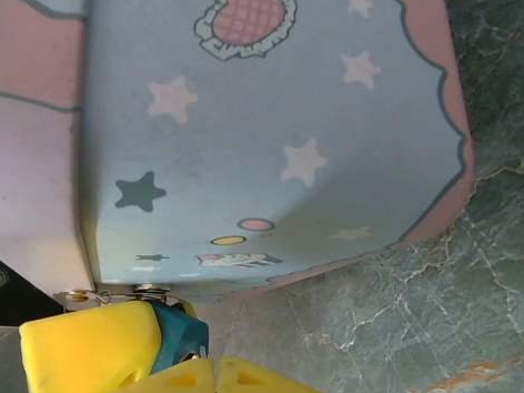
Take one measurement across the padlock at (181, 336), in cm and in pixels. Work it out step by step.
Actual size ~ 1.2 cm
Edges: (163, 337), (208, 336)
Size in pixels = sqrt((208 - 163)**2 + (337 - 336)**2) = 45 px
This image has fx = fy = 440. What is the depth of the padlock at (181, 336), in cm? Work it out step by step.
Distance = focal length * actual size / size in pixels = 440 * 1.2 / 45 = 11.7 cm
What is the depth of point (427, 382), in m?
0.136
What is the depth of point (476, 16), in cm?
11.0
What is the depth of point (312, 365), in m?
0.193
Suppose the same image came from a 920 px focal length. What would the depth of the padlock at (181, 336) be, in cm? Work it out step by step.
Distance = focal length * actual size / size in pixels = 920 * 1.2 / 45 = 24.5 cm
